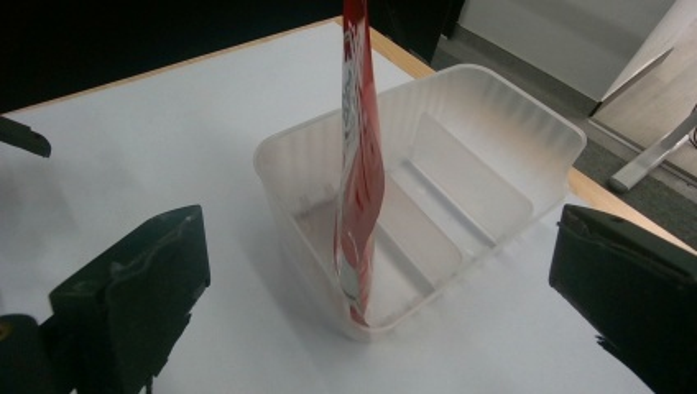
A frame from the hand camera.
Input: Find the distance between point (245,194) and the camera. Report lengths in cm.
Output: 33.2 cm.
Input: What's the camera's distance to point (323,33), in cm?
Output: 51.5 cm or so.
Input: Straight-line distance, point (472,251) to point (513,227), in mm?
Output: About 40 mm apart.
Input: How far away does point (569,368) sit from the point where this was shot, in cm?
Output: I'd say 25.7 cm.
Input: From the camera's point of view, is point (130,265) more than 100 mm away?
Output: no
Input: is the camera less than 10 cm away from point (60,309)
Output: yes
